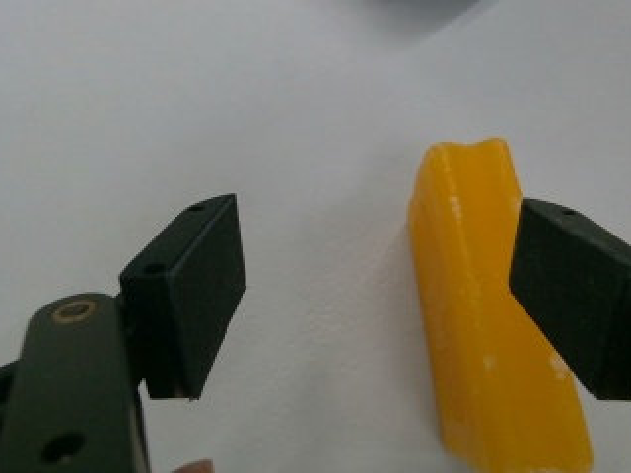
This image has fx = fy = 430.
Out of the point at (312,113) and the point at (20,341), which is closer in? Reply in plain English. That's the point at (20,341).
Work out how far the point at (468,296) is from the camera's viewpoint. Answer in millimeters. A rough figure will do. Reply in plain English. About 130 mm.
Depth to the point at (85,54), please. Answer in millimeters. A rough figure will do. Reply in plain English. 257 mm or so.
Do you think the point at (448,182) or the point at (592,113) is closer to the camera? Reply in plain English. It's the point at (448,182).
Where along the depth axis is the point at (77,135), counting from the camera, in millimeters? A rough figure will do. Reply in plain English. Roughly 236 mm from the viewpoint.
